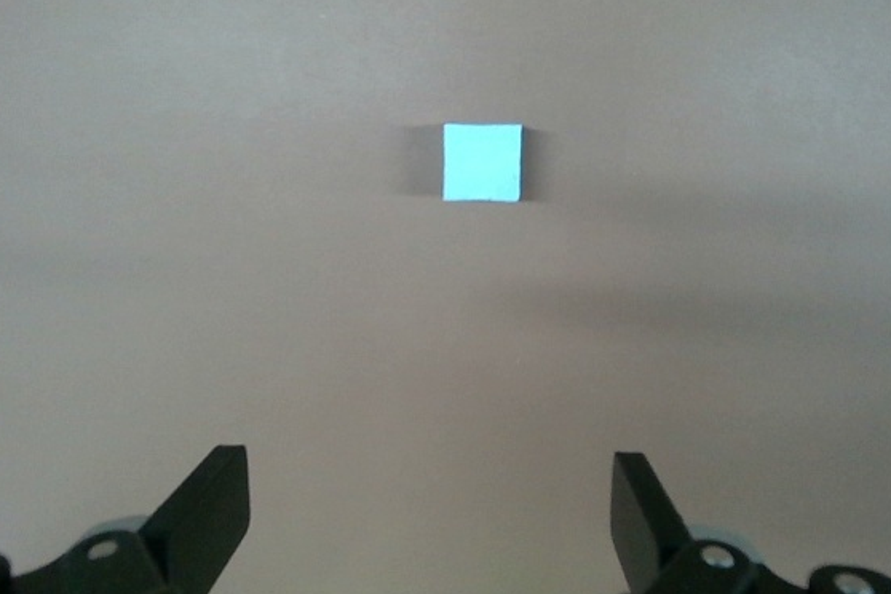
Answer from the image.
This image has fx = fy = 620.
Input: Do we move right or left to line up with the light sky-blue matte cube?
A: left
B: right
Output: B
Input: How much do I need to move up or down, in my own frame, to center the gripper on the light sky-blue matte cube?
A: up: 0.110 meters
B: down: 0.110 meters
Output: A
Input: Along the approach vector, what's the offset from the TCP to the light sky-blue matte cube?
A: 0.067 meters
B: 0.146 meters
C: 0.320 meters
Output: C
